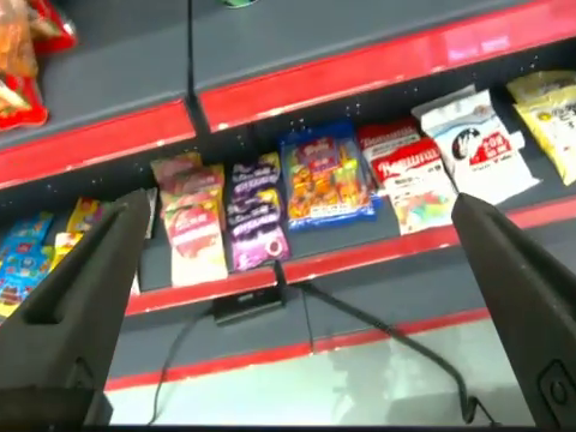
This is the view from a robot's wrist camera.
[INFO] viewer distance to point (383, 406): 101.2 cm
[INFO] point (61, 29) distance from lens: 50.9 cm
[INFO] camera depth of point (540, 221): 71.9 cm
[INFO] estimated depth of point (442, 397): 100.2 cm
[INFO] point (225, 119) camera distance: 40.1 cm
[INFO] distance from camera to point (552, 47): 79.1 cm
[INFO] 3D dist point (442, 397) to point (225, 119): 93.9 cm
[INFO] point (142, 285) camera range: 76.7 cm
